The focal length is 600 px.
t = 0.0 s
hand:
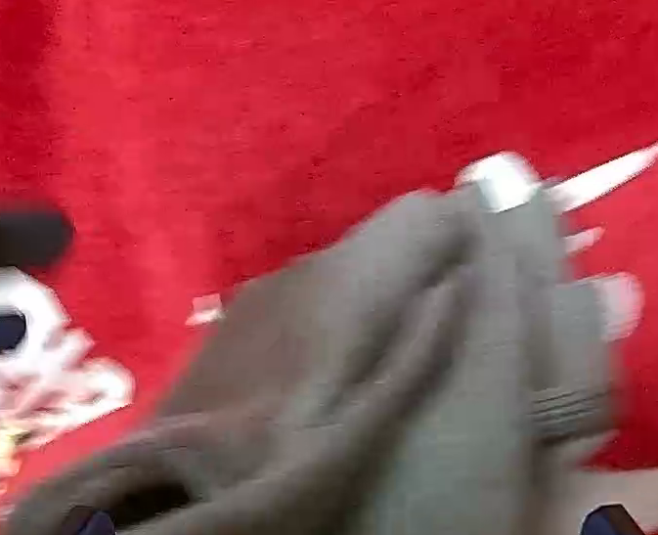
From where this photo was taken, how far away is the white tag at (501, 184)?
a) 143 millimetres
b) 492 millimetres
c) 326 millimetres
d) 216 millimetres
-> c)
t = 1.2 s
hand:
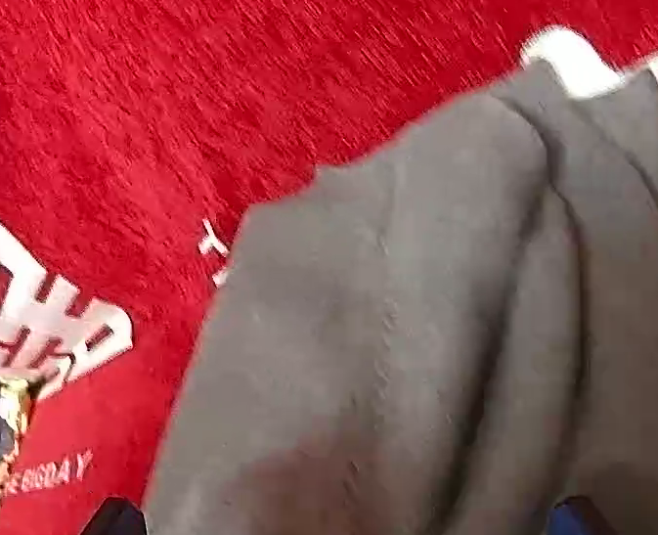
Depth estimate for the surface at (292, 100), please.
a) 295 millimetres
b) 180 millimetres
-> a)
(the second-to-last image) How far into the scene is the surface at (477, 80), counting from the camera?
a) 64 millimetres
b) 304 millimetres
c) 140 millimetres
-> b)
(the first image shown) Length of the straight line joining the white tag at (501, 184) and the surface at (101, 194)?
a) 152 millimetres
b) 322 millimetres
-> b)
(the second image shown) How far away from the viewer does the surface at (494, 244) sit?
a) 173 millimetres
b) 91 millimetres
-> a)
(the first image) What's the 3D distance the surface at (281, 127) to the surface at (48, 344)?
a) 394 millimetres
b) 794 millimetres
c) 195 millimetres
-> a)
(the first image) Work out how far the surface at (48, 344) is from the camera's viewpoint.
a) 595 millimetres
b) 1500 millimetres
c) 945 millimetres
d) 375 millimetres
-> a)
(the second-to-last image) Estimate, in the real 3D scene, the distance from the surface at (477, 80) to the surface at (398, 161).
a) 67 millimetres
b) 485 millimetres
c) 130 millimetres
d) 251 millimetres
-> a)
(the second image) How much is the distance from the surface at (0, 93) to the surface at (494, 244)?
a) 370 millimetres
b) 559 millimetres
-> a)
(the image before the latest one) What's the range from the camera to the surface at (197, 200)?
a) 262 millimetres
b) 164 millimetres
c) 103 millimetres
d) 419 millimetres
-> d)
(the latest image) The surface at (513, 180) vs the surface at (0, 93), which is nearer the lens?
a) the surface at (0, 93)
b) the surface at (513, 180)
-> b)
